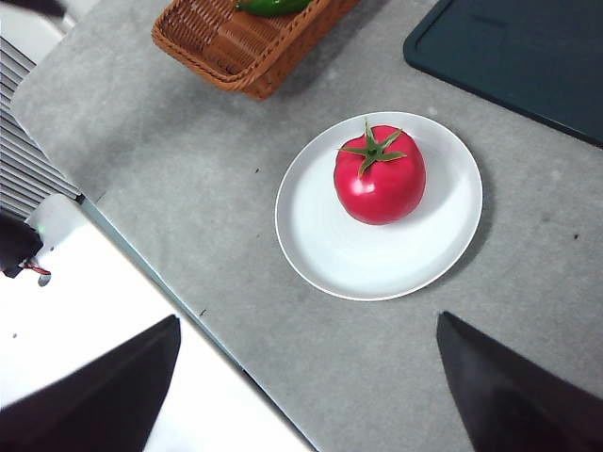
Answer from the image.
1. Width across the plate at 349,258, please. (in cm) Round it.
18 cm.
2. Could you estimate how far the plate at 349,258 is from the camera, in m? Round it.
0.38 m.
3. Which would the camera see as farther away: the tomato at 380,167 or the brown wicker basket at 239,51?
The brown wicker basket.
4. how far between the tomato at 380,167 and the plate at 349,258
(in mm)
90 mm.
